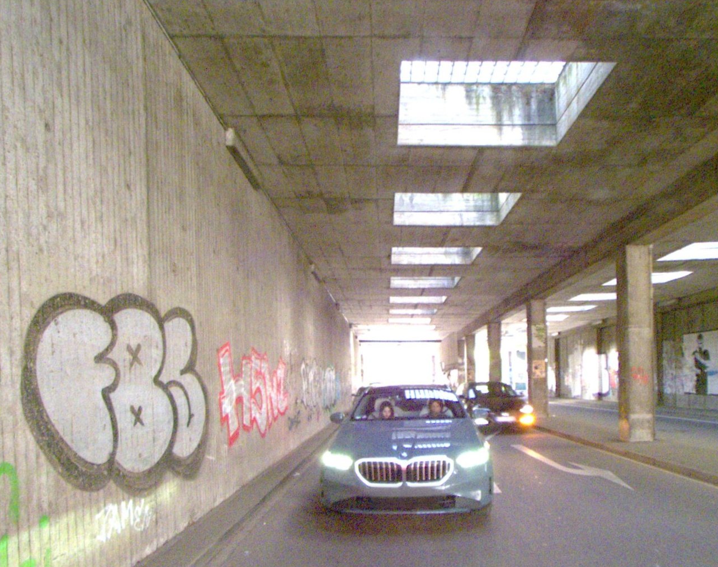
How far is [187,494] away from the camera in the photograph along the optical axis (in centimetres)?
509

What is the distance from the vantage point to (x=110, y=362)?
13.3ft

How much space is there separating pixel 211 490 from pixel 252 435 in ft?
6.44

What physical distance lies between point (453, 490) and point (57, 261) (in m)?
3.72

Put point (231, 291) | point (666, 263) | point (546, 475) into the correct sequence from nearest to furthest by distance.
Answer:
point (231, 291), point (546, 475), point (666, 263)

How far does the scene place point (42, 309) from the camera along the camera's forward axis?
132 inches

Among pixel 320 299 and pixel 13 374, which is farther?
pixel 320 299

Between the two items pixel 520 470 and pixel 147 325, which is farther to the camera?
pixel 520 470

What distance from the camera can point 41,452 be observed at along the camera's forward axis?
3.13 meters

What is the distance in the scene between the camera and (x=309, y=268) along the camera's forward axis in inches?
585

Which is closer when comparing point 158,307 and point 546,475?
point 158,307

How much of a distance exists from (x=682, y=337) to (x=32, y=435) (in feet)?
83.2

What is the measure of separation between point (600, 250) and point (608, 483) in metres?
6.23

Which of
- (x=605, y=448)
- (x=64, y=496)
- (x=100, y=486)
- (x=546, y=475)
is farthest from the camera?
(x=605, y=448)

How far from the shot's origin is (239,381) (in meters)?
7.23

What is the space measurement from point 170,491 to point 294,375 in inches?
272

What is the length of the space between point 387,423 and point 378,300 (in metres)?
14.1

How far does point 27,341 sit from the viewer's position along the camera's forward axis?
3.16 meters

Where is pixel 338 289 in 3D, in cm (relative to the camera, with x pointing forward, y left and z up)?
(1870, 72, -31)

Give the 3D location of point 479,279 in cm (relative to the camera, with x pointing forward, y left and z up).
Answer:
(1653, -391, 8)

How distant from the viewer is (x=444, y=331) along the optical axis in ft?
114

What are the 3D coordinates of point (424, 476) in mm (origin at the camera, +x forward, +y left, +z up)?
(4571, -625, -1831)

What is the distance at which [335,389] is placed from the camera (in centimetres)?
2045
